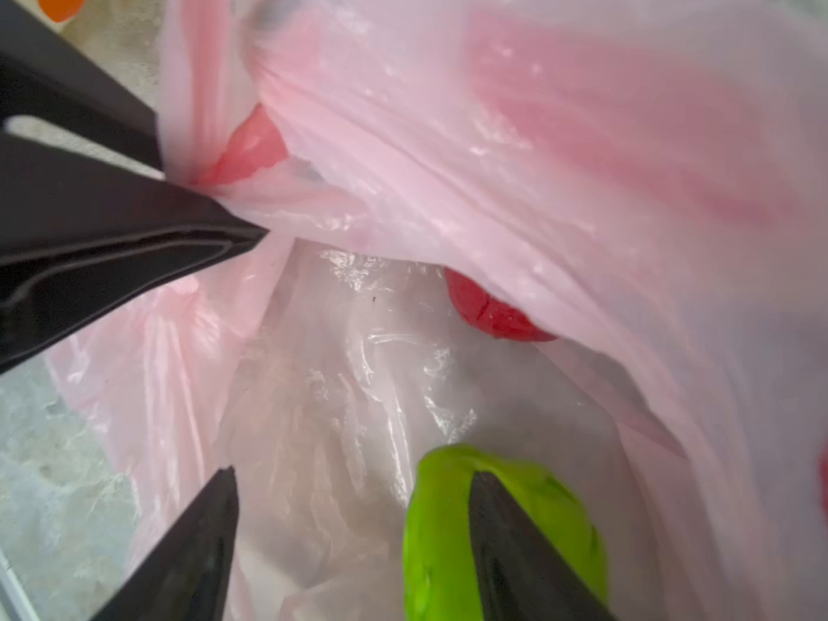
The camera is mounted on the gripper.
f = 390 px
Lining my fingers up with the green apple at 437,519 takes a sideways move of 0.026 metres right.
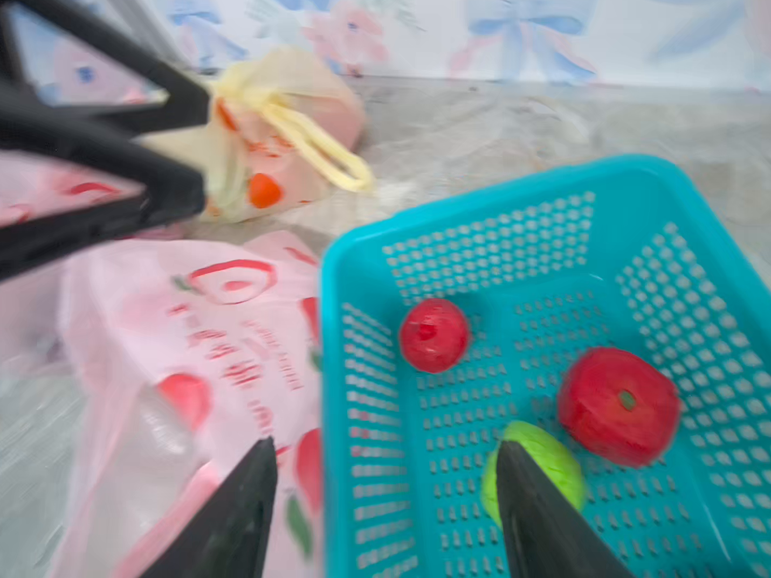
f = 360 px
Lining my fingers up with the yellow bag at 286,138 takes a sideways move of 0.118 metres left.
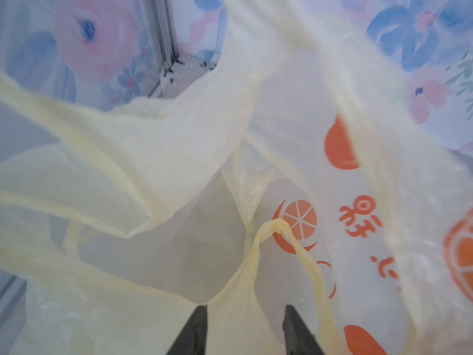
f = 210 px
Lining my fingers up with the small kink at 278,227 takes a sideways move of 0.042 metres right.
